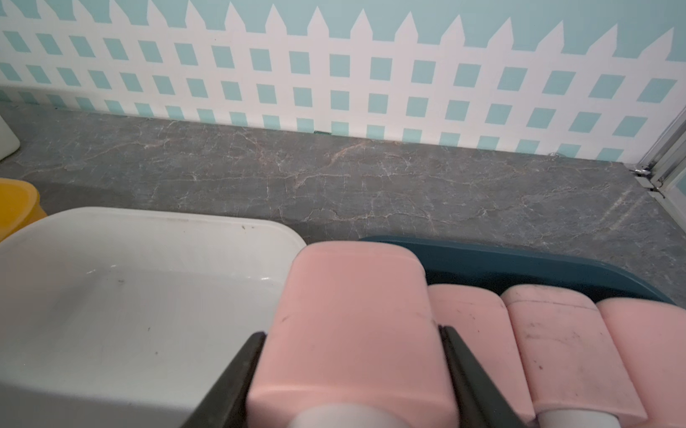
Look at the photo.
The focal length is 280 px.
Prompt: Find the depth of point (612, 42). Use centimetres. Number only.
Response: 32.5

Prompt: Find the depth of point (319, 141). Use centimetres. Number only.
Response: 42.7

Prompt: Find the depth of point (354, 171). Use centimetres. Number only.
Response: 38.1

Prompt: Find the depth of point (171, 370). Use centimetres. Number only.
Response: 22.5

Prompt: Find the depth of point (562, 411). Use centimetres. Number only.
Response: 14.5

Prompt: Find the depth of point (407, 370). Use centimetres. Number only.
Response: 7.2

